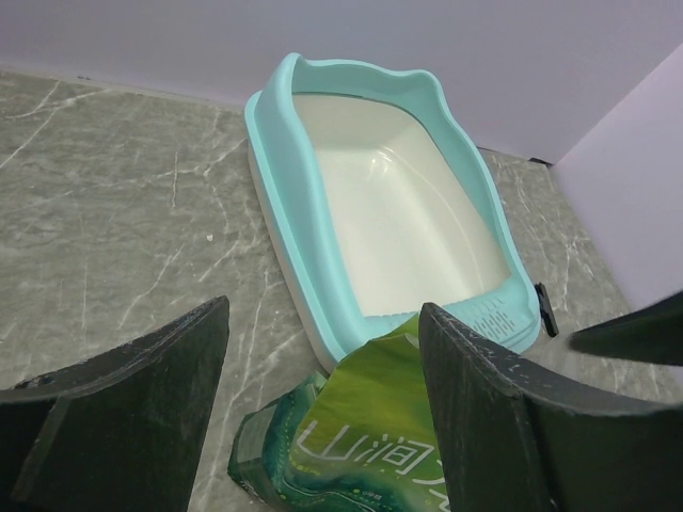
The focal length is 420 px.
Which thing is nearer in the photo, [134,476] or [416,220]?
[134,476]

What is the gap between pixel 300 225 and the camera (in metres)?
0.467

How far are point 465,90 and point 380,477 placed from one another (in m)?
0.715

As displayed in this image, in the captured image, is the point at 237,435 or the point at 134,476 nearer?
the point at 134,476

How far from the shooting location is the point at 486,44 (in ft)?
2.343

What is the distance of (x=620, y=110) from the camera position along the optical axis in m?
0.874

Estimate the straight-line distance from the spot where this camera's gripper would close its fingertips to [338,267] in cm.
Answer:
29.2

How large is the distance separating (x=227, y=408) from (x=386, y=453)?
223 mm

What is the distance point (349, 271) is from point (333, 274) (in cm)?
16.2

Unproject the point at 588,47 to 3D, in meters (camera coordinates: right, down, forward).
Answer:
(0.454, -0.386, 0.754)

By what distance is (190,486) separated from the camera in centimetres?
11.5

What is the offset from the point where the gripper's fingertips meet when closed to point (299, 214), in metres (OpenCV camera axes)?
(-0.040, -0.067, 0.320)

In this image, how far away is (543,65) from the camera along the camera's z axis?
0.773 metres

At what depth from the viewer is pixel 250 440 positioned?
363 mm

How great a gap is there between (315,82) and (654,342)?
53.3 cm

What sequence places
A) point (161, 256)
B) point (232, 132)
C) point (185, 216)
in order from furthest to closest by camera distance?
1. point (232, 132)
2. point (185, 216)
3. point (161, 256)

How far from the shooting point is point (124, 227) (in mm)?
516

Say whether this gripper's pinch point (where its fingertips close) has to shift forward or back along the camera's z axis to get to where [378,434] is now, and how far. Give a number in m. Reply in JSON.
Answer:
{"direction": "forward", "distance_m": 0.114}

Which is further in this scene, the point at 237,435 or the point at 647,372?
the point at 647,372

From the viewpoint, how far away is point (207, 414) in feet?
0.424

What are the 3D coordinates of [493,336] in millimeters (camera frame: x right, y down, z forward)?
(179, 91, 487)

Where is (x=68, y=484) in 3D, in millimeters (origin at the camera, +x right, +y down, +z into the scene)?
(-44, 36, 66)

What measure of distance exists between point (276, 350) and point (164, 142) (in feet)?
1.168

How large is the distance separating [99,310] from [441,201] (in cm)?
51.6

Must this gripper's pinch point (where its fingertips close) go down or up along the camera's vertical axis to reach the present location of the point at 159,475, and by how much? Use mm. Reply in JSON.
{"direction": "down", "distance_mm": 32}

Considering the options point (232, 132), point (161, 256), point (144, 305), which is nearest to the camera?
point (144, 305)

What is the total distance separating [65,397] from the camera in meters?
0.064
